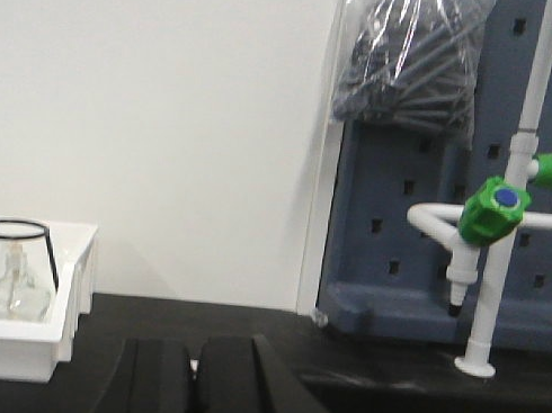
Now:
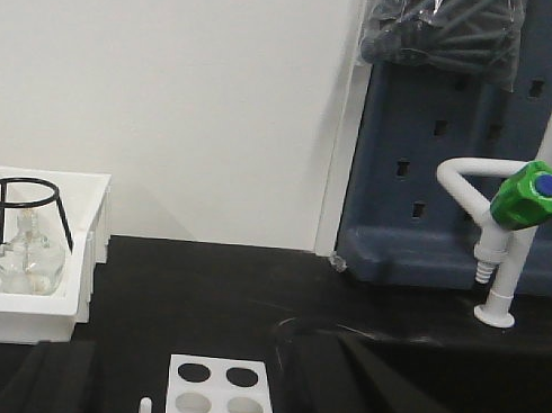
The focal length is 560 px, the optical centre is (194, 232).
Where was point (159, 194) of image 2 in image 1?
[144, 250]
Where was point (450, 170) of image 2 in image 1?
[419, 211]
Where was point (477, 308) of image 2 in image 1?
[457, 360]
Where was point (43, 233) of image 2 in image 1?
[30, 273]
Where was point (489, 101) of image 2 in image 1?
[452, 163]
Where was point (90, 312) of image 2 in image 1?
[73, 350]
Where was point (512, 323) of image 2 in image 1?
[492, 373]
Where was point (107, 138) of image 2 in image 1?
[96, 196]
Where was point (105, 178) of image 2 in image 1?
[93, 228]
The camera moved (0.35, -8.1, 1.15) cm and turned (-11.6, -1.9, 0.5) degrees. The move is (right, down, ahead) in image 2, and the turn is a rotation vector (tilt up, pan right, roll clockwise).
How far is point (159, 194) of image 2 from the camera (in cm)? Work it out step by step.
Match in image 1: (144, 250)
Lens distortion: small
Without the rotation = (144, 250) rotated by (11.6, 1.9, -0.5) degrees = (162, 136)
Shift in y = 136 - 194 = -58 px
Pixels from centre = 136 - 232 = -96 px
Depth = (focal length * move down - pixels from centre * move ahead) / shift = (560 * (-8.1) - (-96) * 1.15) / (-58) = (-4536 - (-110.4)) / (-58) = -4425.6 / (-58) = 76.3 cm
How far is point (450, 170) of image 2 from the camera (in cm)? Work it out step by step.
Match in image 1: (419, 211)
Lens distortion: small
Without the rotation = (419, 211) rotated by (11.6, 1.9, -0.5) degrees = (447, 92)
Shift in y = 92 - 170 = -78 px
Pixels from centre = 92 - 232 = -140 px
Depth = (focal length * move down - pixels from centre * move ahead) / shift = (560 * (-8.1) - (-140) * 1.15) / (-78) = (-4536 - (-161)) / (-78) = -4375 / (-78) = 56.1 cm
